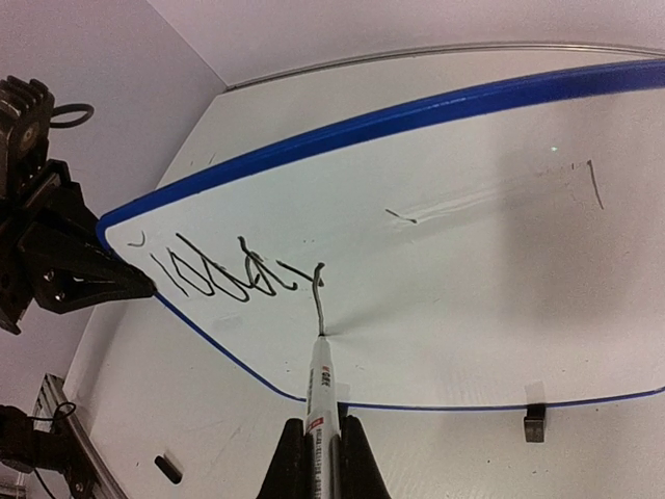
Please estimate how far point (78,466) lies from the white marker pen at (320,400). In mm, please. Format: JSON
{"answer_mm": 541}
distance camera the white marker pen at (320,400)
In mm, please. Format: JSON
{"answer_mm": 109}
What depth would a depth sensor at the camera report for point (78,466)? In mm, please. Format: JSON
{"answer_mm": 387}
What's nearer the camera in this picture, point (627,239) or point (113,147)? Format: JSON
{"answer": "point (627,239)"}
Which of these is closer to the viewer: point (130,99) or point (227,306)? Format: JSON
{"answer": "point (227,306)"}
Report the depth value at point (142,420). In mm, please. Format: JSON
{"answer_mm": 391}
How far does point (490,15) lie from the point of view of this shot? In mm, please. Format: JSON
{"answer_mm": 376}
